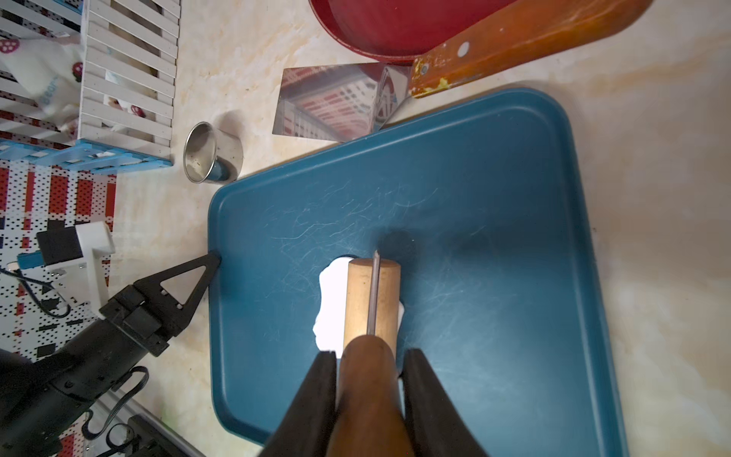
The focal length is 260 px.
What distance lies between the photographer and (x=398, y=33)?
21.2 cm

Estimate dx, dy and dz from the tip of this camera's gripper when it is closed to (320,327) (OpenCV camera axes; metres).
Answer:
(-0.043, 0.036, 0.137)

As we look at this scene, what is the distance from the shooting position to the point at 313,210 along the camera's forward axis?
0.805 ft

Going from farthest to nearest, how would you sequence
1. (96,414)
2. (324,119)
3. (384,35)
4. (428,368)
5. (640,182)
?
1. (96,414)
2. (324,119)
3. (384,35)
4. (640,182)
5. (428,368)

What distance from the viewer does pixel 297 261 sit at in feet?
0.827

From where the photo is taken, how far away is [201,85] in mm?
352

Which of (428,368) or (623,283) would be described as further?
(623,283)

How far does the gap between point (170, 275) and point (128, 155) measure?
214 mm

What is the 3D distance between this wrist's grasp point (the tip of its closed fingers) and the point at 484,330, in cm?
11.2

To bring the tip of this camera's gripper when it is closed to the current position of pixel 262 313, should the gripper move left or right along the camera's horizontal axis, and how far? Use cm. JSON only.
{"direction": "left", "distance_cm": 11.2}

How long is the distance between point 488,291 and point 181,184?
1.346 ft

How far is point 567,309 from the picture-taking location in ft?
0.500

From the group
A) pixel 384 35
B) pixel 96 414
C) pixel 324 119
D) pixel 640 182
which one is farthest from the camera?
pixel 96 414

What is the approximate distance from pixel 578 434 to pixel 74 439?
82.2 centimetres

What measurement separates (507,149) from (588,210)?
0.057 meters

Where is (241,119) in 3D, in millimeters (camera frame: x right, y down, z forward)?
(-150, -119, 307)

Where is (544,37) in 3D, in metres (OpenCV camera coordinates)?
(0.070, -0.068, 0.100)

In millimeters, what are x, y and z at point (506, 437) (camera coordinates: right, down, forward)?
(90, 128, 164)

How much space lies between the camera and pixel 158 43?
0.397m

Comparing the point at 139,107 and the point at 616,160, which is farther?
the point at 139,107

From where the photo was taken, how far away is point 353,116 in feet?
0.764

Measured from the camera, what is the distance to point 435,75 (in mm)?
146

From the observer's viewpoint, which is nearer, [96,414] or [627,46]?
[627,46]

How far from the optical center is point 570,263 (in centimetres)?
15.3

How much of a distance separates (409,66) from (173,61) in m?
0.397

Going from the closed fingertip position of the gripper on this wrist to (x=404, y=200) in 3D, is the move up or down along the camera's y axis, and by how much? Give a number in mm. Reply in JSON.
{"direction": "up", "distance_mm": 69}

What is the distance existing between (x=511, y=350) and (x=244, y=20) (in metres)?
0.421
